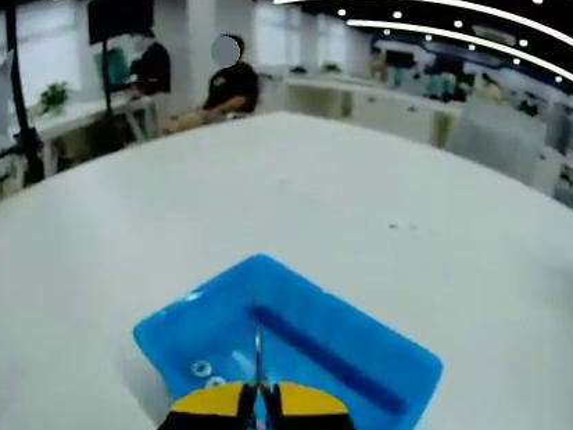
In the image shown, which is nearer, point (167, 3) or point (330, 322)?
point (330, 322)

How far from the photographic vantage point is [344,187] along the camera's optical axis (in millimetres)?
494

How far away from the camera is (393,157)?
67.3 cm

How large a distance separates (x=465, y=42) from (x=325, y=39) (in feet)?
8.25

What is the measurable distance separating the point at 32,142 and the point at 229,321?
85.1 cm

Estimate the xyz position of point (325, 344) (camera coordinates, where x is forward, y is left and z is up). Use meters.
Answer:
(0.208, -0.031, -0.098)

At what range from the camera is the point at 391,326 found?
0.792 ft

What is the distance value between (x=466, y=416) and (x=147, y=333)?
247mm

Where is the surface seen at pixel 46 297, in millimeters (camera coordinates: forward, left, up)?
(233, 260, -86)

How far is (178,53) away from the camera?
10.954ft

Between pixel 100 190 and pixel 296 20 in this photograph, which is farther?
pixel 296 20

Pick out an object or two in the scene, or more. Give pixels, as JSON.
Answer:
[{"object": "tweezers", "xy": [260, 372]}]

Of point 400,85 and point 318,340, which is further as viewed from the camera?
point 400,85

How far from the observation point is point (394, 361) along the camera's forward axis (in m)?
0.17

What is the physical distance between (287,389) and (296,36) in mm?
5294

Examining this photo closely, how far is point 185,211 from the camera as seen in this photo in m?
0.40

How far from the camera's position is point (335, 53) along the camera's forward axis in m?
4.94

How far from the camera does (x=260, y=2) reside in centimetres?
371.8
